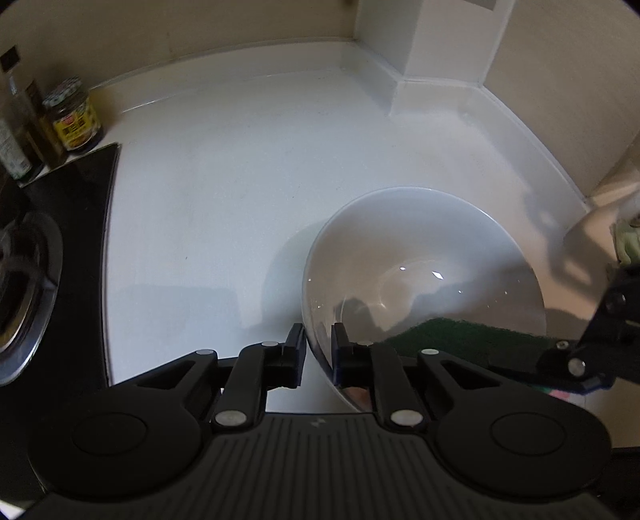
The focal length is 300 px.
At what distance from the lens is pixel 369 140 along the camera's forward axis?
299mm

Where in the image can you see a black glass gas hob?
(60, 224)

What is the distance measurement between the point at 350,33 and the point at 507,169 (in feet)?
1.028

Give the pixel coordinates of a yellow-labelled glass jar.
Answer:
[74, 116]

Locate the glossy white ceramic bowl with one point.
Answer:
[424, 256]

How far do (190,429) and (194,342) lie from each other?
14.0cm

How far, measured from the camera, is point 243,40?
0.335 meters

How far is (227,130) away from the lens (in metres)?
0.289

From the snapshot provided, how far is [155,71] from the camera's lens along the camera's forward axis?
0.963 feet

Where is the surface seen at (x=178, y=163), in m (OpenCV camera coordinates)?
(-0.136, -0.096, 0.259)

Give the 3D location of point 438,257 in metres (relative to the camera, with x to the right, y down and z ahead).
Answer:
(0.087, -0.004, 0.209)

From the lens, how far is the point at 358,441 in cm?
5.3

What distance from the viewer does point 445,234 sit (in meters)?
0.201

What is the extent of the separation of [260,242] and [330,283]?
6.8 centimetres

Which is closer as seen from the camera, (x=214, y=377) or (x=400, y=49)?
(x=214, y=377)

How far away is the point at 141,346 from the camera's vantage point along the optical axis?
0.574ft

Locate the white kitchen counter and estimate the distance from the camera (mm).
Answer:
[240, 168], 261 mm

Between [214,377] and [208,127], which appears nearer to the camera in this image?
[214,377]

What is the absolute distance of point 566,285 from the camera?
0.755ft

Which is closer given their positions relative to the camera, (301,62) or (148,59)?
(148,59)

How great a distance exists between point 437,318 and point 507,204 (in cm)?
17.0
